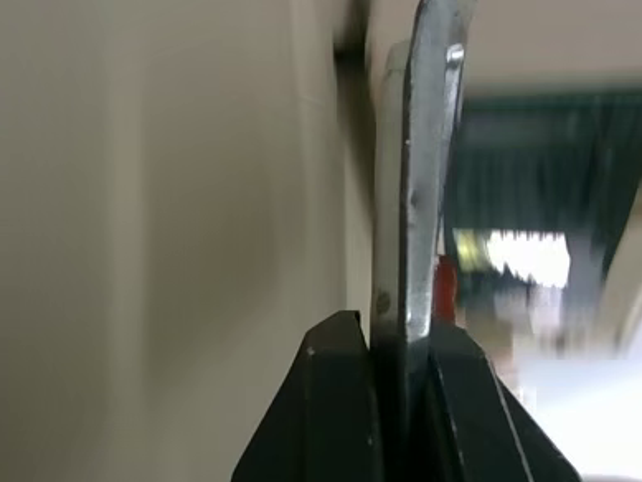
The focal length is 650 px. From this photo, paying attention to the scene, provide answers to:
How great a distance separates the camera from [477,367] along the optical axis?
6.9 cm

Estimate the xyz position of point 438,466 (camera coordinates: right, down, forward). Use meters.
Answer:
(0.011, 0.021, 0.060)

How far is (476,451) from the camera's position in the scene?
2.35 inches

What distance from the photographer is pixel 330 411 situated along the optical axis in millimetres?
64

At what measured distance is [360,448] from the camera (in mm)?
60

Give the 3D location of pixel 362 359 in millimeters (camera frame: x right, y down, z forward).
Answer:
(5, 13, 71)

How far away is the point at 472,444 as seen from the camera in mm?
60

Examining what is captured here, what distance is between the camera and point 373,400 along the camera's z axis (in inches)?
2.58

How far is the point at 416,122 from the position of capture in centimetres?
6.6

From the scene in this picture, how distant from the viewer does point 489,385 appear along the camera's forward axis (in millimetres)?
67

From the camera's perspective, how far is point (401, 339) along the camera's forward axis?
6.9cm
